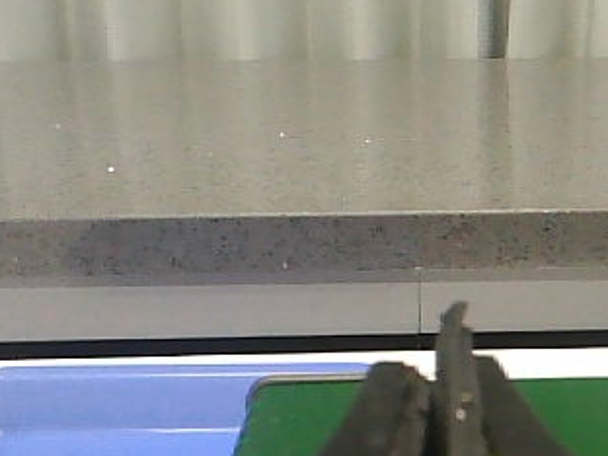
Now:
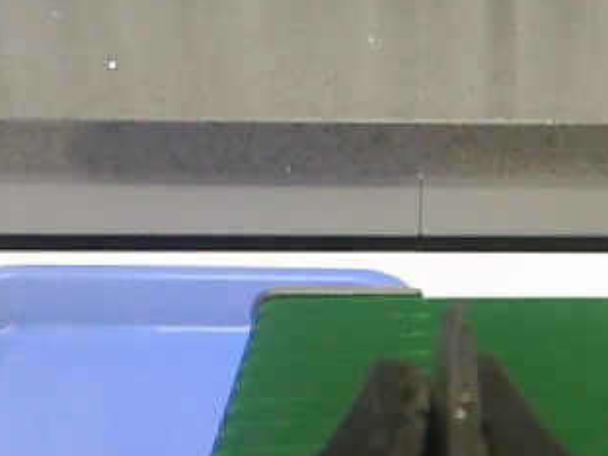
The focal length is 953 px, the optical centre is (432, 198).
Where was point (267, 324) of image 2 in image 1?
[262, 412]
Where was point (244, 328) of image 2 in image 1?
[236, 428]
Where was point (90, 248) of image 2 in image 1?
[83, 352]
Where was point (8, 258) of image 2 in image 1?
out of view
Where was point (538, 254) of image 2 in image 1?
[541, 347]
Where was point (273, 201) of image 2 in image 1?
[270, 299]
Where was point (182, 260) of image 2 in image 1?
[176, 361]
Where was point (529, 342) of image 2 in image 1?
hidden
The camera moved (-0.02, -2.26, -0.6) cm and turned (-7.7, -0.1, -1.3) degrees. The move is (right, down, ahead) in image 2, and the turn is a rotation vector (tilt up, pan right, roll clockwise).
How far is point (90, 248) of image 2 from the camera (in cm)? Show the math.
Same point in image 1: (83, 352)
Lens distortion: small
With the camera's turn undone = (83, 352) rotated by (7.7, 0.1, 1.3) degrees = (87, 215)
Disparity in y = 215 - 248 = -33 px
Pixels from centre = 215 - 198 = 17 px
Depth = (focal length * move down - pixels from centre * move ahead) / disparity = (953 * (-2.26) - 17 * (-0.6)) / (-33) = (-2153.78 - (-10.2)) / (-33) = -2143.58 / (-33) = 65.0 cm
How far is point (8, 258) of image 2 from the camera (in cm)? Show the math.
Same point in image 1: out of view, so can't triangulate
Depth ~ 62.2 cm
